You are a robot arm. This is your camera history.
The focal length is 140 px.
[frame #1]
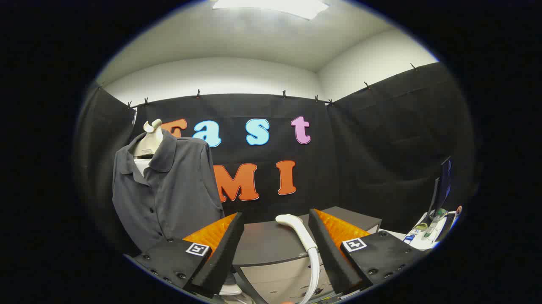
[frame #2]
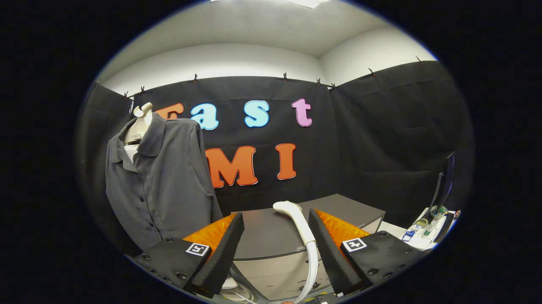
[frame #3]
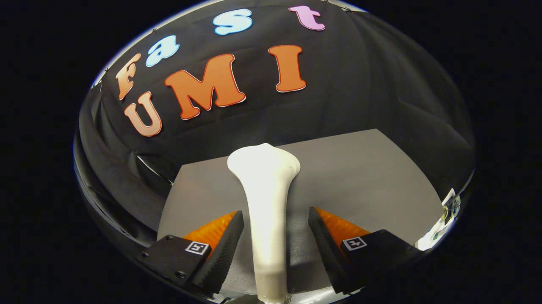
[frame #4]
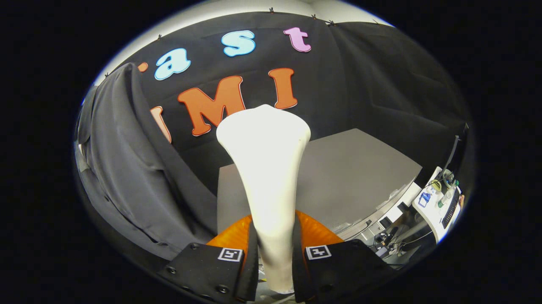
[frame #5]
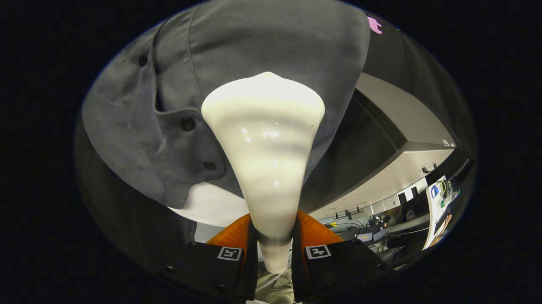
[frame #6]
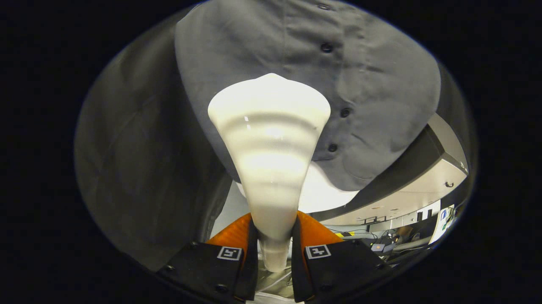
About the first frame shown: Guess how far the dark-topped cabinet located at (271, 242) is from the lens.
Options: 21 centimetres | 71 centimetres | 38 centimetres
38 centimetres
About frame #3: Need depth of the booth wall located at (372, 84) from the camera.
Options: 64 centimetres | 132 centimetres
64 centimetres
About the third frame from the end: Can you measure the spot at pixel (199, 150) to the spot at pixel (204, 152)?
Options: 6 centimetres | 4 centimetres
4 centimetres
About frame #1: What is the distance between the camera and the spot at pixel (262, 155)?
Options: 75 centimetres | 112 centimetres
112 centimetres
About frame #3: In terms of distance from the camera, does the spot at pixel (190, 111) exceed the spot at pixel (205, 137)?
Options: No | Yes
No
